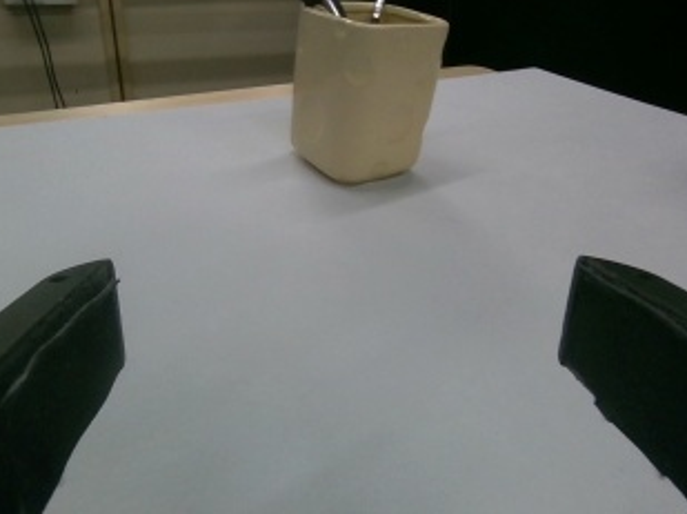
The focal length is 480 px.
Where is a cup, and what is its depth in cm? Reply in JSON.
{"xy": [367, 65], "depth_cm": 29.4}
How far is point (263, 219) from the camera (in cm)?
30.5
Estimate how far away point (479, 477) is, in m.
0.172
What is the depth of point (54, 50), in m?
1.297
